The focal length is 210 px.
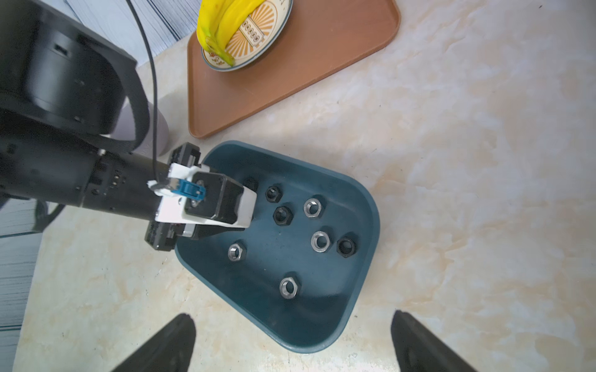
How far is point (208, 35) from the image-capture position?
0.35 m

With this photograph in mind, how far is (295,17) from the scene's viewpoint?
0.36 m

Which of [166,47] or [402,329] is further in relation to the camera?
[166,47]

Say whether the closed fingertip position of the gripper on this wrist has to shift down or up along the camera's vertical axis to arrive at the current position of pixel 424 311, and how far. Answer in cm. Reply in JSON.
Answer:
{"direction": "down", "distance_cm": 5.7}

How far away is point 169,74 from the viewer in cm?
46.7

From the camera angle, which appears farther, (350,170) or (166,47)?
(166,47)

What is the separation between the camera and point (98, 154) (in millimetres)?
163

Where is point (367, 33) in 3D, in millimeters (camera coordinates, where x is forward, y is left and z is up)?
(297, -105, 217)

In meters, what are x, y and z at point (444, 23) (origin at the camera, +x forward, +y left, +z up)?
(0.263, -0.190, 0.205)

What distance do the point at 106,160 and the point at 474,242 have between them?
0.34 metres

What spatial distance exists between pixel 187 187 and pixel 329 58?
0.914 ft

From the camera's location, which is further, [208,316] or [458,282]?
[208,316]

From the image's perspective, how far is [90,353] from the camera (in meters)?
0.37

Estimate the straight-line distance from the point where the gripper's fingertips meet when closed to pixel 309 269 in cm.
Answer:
17.2

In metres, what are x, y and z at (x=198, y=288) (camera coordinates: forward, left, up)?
(0.319, 0.146, -0.130)

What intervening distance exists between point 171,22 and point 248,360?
645 millimetres

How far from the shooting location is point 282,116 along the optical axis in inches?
12.89

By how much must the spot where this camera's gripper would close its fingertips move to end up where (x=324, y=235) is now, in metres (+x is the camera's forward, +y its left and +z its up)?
(0.159, -0.036, 0.007)

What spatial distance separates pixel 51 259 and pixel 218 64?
570 mm

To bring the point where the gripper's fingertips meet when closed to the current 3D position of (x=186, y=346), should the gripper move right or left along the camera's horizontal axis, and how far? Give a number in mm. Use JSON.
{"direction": "left", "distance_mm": 45}

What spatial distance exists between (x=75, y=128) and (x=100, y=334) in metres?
0.41

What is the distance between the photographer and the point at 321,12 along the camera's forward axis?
13.29 inches

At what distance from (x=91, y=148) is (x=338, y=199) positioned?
0.24 metres

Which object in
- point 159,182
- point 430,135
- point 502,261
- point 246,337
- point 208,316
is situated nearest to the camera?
point 159,182

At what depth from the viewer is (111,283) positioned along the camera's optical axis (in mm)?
392

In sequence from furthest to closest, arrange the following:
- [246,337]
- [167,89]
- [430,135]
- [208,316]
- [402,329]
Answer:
1. [167,89]
2. [208,316]
3. [246,337]
4. [430,135]
5. [402,329]

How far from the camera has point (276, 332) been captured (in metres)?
0.20
